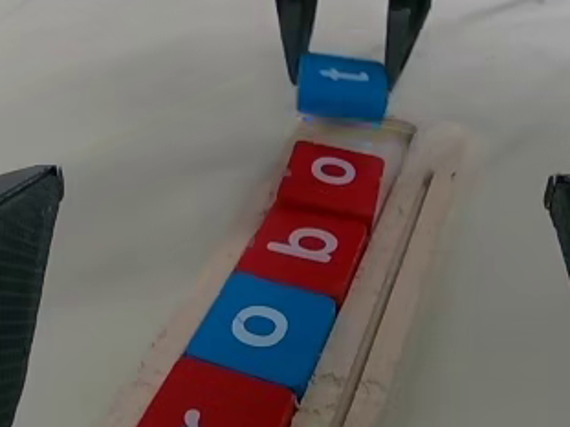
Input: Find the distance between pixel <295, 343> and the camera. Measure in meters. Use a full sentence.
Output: From where the picture was taken, pixel <295, 343> is about 0.201 metres away.
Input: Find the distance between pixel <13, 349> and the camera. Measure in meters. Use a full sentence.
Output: From where the picture was taken, pixel <13, 349> is about 0.081 metres away.
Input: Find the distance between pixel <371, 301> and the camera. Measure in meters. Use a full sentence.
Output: From where the picture was taken, pixel <371, 301> is about 0.213 metres away.
